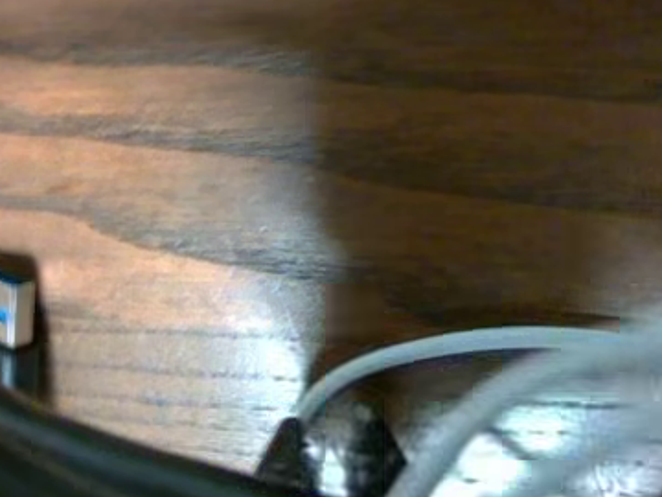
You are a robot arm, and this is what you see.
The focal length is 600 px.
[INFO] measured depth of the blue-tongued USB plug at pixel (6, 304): 4.3 in
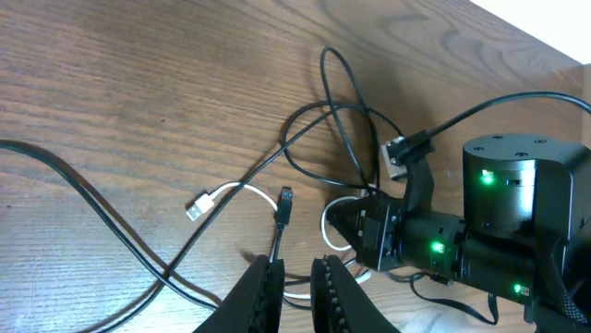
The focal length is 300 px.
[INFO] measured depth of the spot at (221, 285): 12.2 in
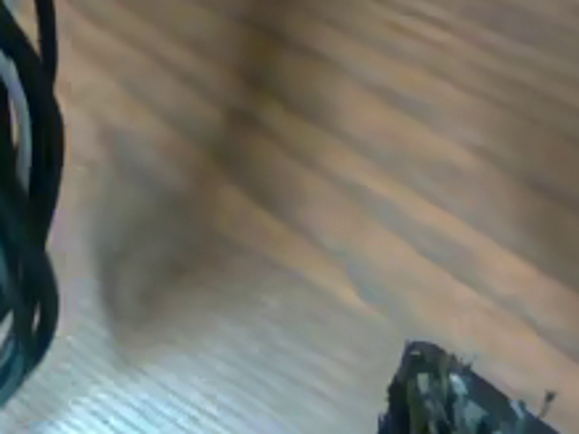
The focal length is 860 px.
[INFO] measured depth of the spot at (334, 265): 10.2 in
